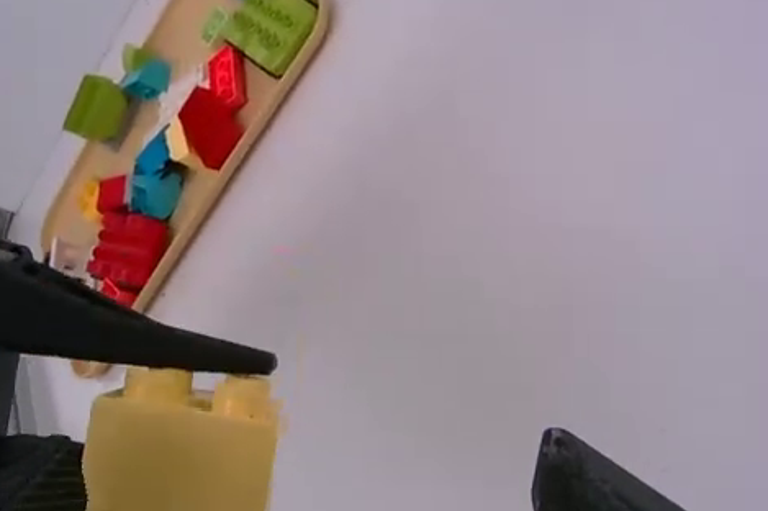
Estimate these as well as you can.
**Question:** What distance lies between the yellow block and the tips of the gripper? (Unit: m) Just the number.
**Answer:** 0.028

